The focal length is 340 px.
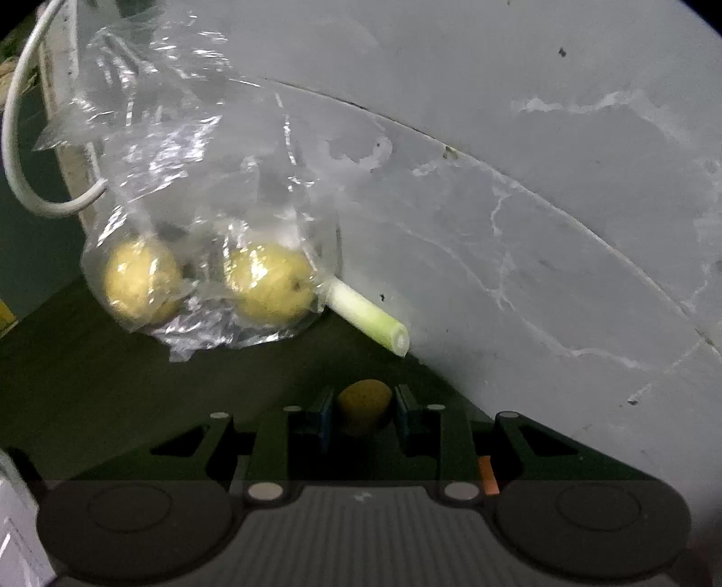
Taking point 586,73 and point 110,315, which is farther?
point 110,315

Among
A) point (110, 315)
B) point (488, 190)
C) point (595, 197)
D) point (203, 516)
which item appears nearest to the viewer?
point (203, 516)

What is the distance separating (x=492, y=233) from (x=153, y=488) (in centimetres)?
15.0

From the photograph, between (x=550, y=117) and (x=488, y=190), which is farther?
(x=488, y=190)

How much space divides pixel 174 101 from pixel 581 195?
202 mm

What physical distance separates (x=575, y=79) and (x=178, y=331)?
9.62 inches

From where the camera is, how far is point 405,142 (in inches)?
5.52

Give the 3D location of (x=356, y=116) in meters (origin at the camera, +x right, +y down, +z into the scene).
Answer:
(-0.004, -0.099, 0.148)

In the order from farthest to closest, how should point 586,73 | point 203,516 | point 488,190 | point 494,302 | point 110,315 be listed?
point 110,315 > point 494,302 > point 488,190 > point 586,73 > point 203,516

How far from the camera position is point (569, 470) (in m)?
0.06

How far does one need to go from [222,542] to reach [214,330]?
18.0cm

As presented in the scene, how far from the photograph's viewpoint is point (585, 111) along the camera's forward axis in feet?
0.27

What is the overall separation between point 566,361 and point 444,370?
84 mm

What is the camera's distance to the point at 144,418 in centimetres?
16.3

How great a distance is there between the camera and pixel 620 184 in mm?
89

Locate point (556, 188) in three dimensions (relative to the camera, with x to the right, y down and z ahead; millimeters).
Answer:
(73, -48, 108)

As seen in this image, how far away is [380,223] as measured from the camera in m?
0.18

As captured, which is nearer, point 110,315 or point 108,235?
point 108,235

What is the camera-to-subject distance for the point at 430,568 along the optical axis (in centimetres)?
3.8

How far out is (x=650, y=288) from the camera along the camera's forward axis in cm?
9.8

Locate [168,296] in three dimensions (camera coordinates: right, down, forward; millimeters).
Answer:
(-123, -11, 185)

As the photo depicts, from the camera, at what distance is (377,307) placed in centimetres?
21.9
